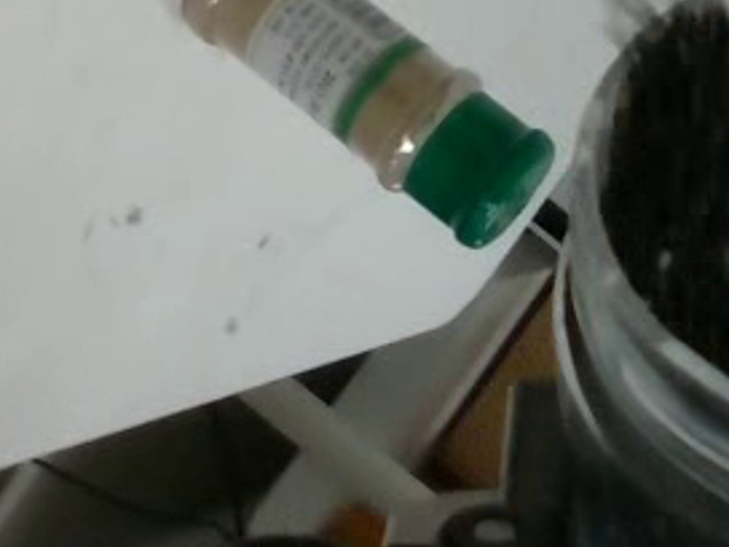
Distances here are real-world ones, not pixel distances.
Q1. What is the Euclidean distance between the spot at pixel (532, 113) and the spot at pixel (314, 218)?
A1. 16.2 centimetres.

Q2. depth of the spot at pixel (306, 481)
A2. 130.8 centimetres.

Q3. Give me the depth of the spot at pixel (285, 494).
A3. 131.7 centimetres.

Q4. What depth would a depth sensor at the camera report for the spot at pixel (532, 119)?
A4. 73.7 centimetres.

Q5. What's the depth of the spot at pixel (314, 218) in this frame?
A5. 61.2 centimetres.

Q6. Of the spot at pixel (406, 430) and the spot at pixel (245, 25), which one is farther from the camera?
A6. The spot at pixel (406, 430).

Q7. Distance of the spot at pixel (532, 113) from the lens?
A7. 73.4 centimetres.

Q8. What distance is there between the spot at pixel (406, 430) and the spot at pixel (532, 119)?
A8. 62.7 centimetres.

